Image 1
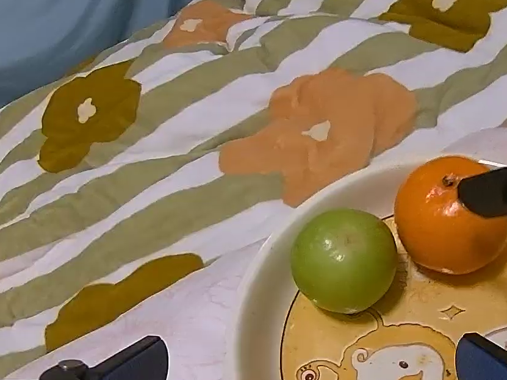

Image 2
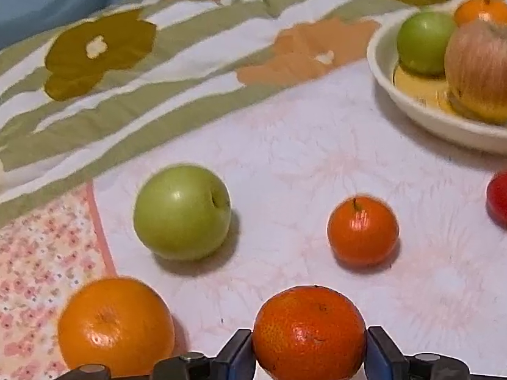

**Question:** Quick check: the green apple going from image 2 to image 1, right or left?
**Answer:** right

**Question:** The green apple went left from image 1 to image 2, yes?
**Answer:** yes

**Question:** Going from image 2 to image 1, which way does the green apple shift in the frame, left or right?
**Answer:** right

